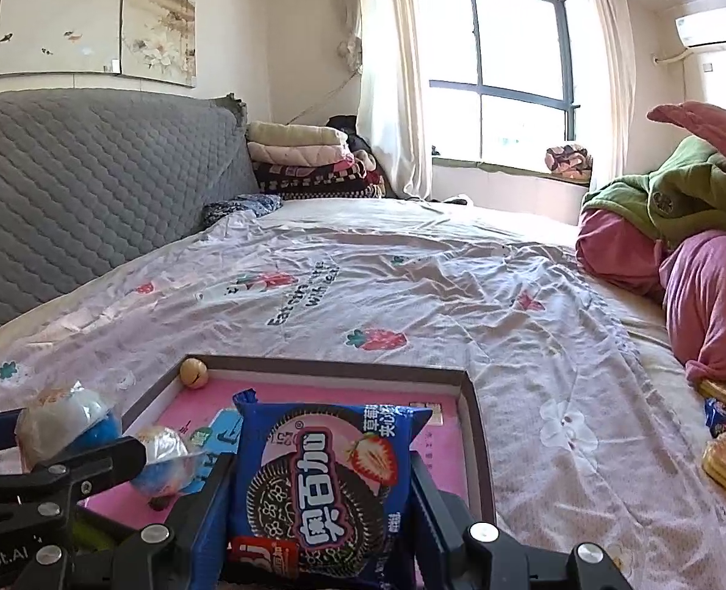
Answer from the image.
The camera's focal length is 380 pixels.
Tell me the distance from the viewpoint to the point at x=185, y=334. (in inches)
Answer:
approximately 18.3 in
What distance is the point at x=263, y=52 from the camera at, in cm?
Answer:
approximately 240.6 cm
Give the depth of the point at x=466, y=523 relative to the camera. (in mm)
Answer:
approximately 75 mm
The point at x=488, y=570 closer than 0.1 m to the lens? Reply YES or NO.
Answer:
YES
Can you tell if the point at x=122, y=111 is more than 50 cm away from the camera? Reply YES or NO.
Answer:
YES
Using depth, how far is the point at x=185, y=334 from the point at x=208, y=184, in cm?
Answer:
approximately 111.0 cm
